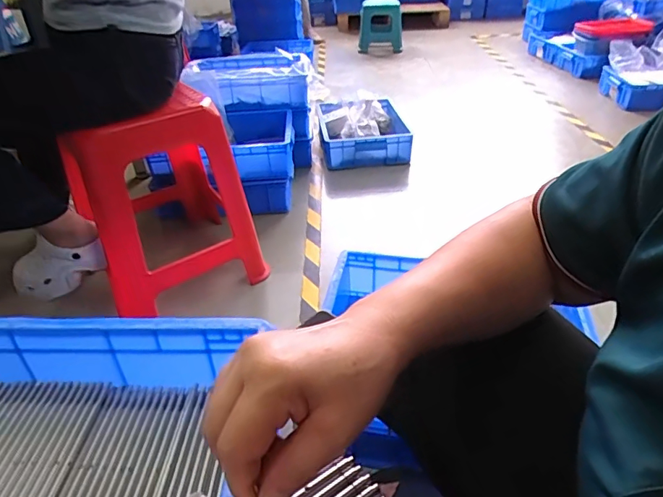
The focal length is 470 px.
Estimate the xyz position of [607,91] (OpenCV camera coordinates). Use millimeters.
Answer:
(1156, -658, 1973)

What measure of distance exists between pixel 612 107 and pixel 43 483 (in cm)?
213.6

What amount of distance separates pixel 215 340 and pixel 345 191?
110.9 centimetres

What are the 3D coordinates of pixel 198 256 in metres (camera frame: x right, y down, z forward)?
(-0.281, 0.016, 0.996)

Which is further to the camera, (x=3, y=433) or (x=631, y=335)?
(x=3, y=433)

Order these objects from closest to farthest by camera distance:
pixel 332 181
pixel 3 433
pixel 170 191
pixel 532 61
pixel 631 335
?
pixel 631 335 → pixel 3 433 → pixel 170 191 → pixel 332 181 → pixel 532 61

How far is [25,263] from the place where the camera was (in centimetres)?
93.1

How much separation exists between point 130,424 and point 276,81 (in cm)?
122.2

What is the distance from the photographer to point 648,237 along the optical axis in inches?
9.49

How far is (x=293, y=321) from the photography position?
1141mm

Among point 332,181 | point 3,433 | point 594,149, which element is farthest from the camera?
point 594,149

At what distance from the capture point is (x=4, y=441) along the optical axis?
42.0 cm

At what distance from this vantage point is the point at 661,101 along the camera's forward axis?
5.972 ft

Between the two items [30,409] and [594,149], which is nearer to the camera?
[30,409]

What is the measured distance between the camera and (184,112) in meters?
0.89

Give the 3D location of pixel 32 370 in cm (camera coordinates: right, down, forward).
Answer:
(-29.9, 12.2, 47.0)

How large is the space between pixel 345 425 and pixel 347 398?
0.043ft

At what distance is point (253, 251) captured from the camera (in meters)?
1.10

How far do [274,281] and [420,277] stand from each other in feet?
2.82

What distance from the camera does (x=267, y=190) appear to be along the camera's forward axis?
1340mm

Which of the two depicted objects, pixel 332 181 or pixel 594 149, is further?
pixel 594 149

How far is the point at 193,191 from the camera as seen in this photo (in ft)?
4.07

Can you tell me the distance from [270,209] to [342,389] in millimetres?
1162
